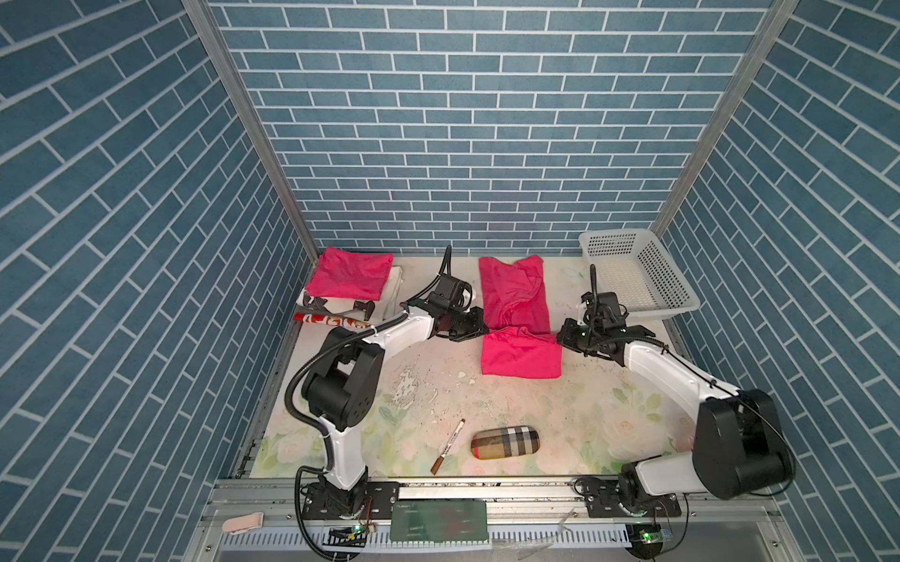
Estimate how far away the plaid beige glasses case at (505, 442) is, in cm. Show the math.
True size ≈ 16.2 cm
Endpoints: (471, 446), (539, 438)
Size in pixels = √((539 − 471)² + (446 − 438)²) = 68 px
Focal length ≈ 350 px
Depth = focal length × true size / size in pixels = 350 × 16.2 / 68 = 83.4 cm
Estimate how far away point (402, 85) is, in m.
0.828
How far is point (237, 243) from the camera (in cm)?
85.4
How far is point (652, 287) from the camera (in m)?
1.140
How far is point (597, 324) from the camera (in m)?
0.710
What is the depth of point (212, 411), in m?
0.761
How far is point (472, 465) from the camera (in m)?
0.803
